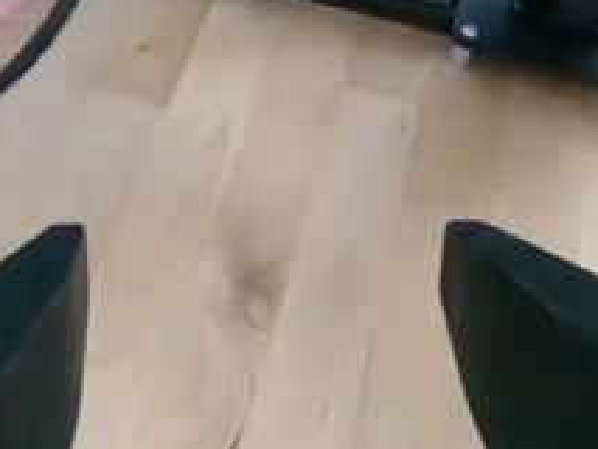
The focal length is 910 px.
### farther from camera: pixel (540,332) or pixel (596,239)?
Pixel (596,239).

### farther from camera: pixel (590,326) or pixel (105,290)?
Pixel (105,290).

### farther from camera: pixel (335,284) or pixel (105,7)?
Pixel (105,7).

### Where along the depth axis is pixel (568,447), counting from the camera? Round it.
9 cm.

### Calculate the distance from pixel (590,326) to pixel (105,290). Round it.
41 cm.

